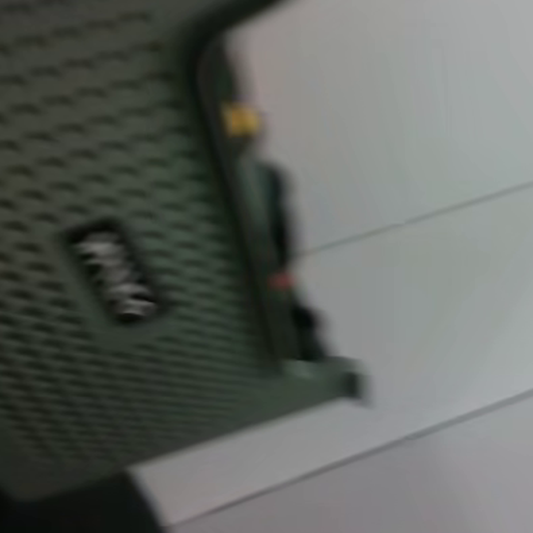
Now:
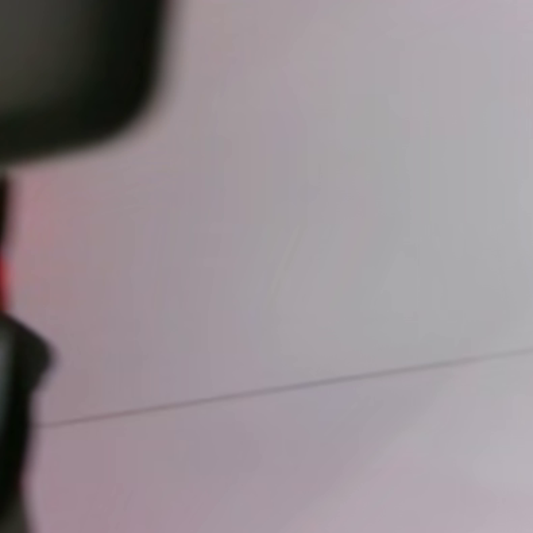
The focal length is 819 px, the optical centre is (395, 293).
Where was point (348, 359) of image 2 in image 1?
[524, 170]
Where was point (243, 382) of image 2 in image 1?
[441, 202]
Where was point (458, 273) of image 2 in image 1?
out of view
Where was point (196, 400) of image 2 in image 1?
[407, 222]
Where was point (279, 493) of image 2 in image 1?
[489, 295]
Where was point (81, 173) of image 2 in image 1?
[291, 52]
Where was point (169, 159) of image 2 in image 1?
[350, 27]
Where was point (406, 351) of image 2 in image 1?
out of view
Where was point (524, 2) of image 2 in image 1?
out of view
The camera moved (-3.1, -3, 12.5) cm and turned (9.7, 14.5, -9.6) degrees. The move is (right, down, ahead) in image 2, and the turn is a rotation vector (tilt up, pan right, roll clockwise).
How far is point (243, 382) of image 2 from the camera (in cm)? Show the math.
Same point in image 1: (441, 202)
Lens distortion: small
Corrected for the turn = (441, 202) rotated by (-9.7, -14.5, 9.6) degrees = (235, 332)
Disparity in y = 332 - 382 = -50 px
Pixels from centre = 332 - 293 = 39 px
Depth = (focal length * move down - pixels from centre * move ahead) / disparity = (819 * (-3) - 39 * 12.5) / (-50) = (-2457 - 487.5) / (-50) = -2944.5 / (-50) = 58.9 cm
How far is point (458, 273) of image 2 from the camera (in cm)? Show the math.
Same point in image 1: out of view, so can't triangulate
Estimated depth: about 60.1 cm
